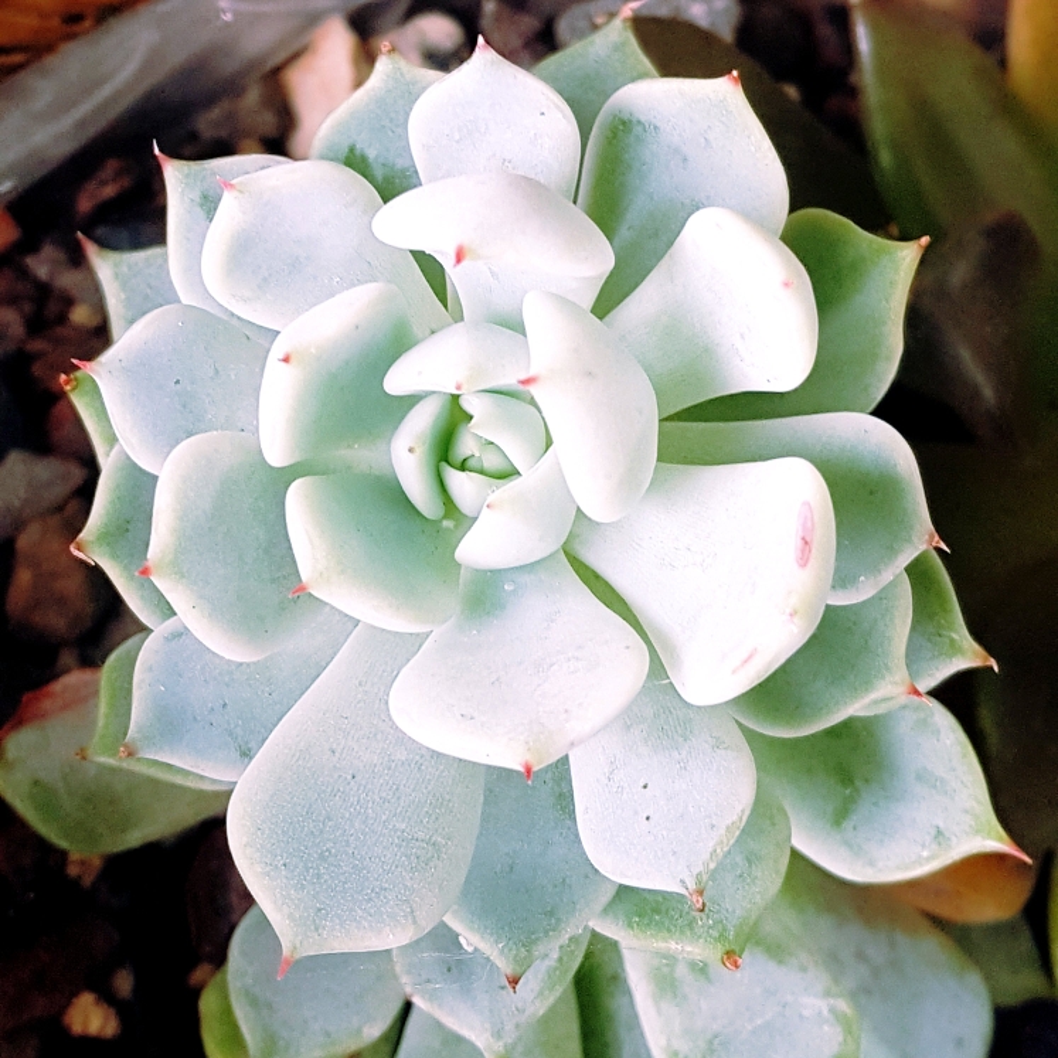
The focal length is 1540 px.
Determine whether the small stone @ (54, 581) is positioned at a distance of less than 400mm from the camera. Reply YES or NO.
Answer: YES
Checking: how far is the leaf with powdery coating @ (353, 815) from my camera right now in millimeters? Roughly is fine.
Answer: Around 135mm
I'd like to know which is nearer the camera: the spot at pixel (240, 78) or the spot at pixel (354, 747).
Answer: The spot at pixel (354, 747)
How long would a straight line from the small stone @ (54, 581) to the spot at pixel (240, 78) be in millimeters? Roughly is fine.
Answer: Around 68mm
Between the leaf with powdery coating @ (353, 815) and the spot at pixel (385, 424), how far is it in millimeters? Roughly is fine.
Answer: Around 36mm
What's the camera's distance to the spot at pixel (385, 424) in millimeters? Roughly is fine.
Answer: Around 143mm
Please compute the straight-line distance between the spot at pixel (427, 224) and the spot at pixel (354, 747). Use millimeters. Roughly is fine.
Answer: Around 47mm
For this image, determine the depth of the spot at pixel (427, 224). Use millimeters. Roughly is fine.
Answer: Around 124mm
